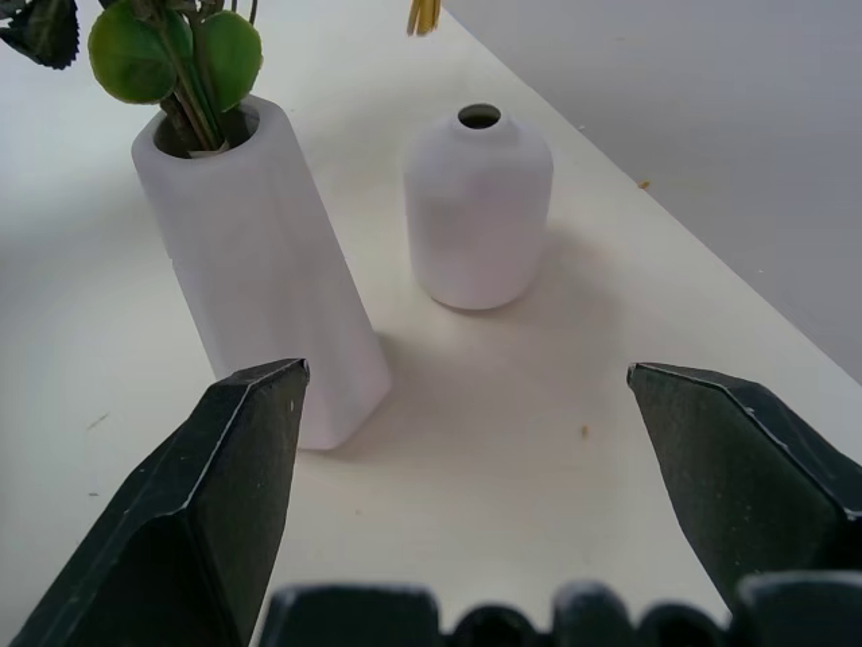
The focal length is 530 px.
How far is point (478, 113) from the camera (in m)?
0.239
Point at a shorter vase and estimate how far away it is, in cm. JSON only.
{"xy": [477, 202], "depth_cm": 23.3}
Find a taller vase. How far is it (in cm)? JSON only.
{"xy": [257, 256], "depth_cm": 16.2}
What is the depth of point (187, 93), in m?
0.144
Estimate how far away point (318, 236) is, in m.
0.177
